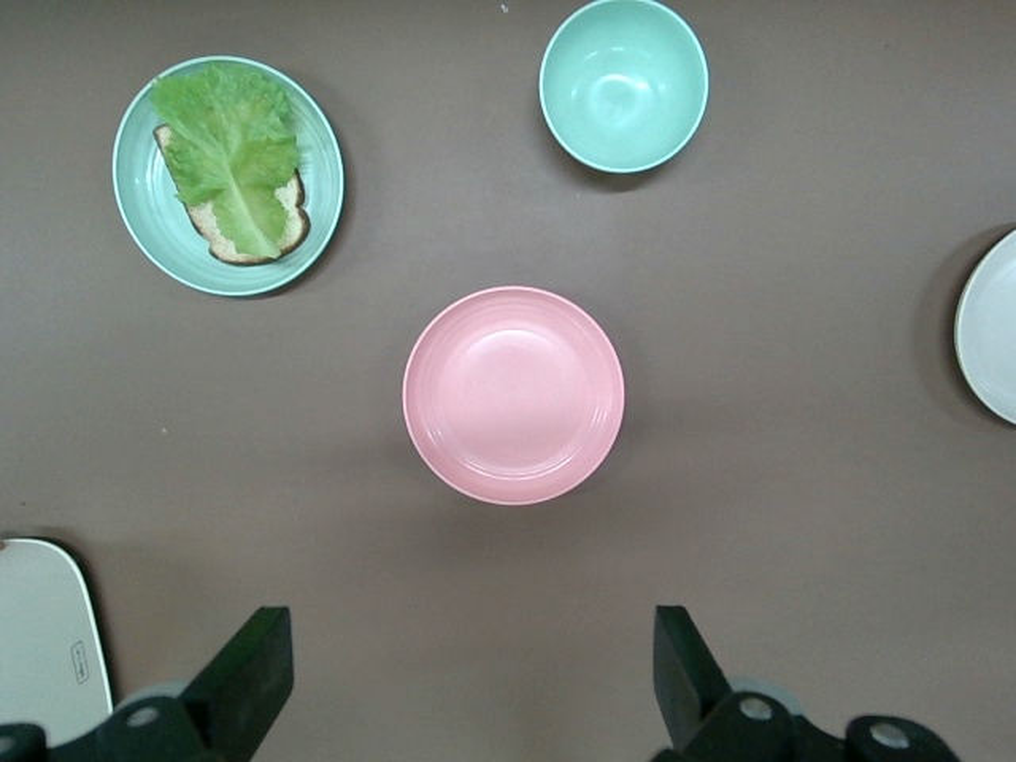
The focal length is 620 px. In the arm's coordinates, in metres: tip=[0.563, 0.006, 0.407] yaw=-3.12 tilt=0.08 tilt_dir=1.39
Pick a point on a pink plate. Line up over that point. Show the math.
Pink plate: pixel (513, 388)
Spot straight below the gripper: (508, 382)
Offset right in the picture ≈ 0.005 m
Offset up in the picture ≈ -0.006 m
Picture right, in the arm's axes = (cos(yaw), sin(yaw)) = (cos(-3.12), sin(-3.12)) = (-1.000, -0.022)
Picture up, in the arm's axes = (-sin(yaw), cos(yaw)) = (0.022, -1.000)
Move = offset right × picture right + offset up × picture up = 0.005 × (-1.000, -0.022) + (-0.006) × (0.022, -1.000) = (-0.005, 0.006) m
Target = tip + move = (0.563, 0.006) + (-0.005, 0.006) = (0.558, 0.012) m
Length of the move = √((-0.005)² + 0.006²) = 0.008 m
Lined up to begin with (within 0.02 m)? 0.008 < 0.02, so yes
